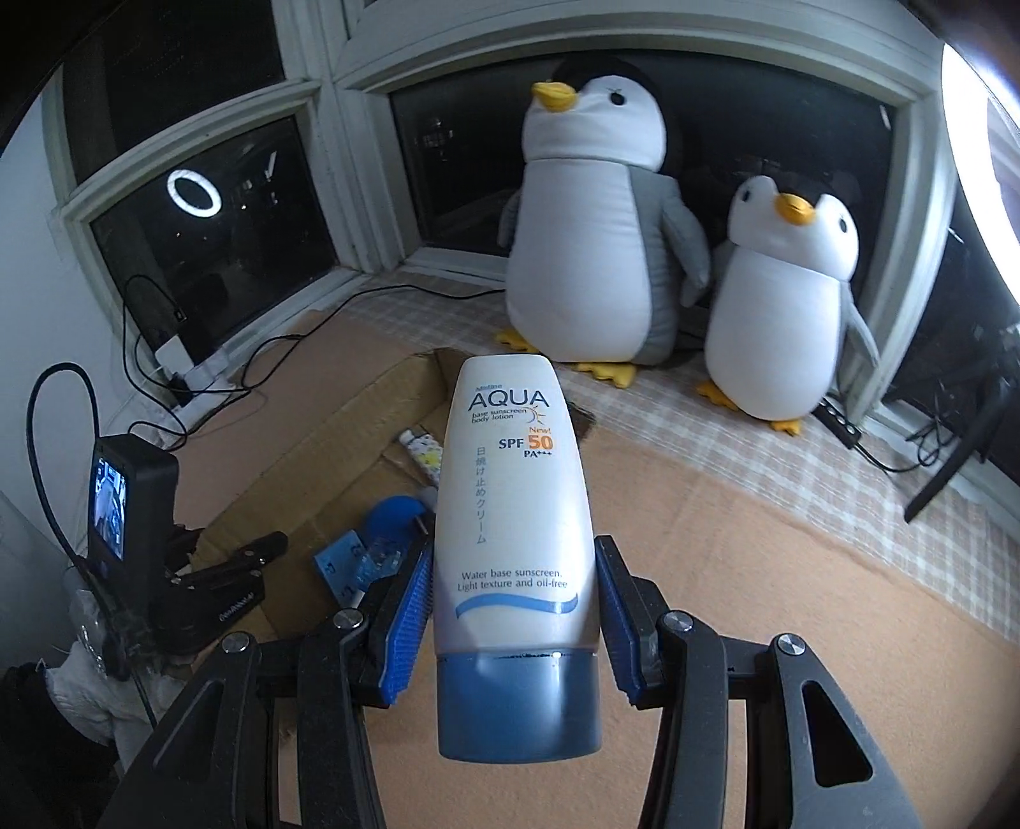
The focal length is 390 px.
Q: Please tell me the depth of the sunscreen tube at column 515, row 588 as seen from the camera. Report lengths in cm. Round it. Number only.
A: 9
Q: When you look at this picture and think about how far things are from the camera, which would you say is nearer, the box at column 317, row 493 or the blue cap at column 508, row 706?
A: blue cap
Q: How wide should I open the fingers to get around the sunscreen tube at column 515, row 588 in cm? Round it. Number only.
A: 4
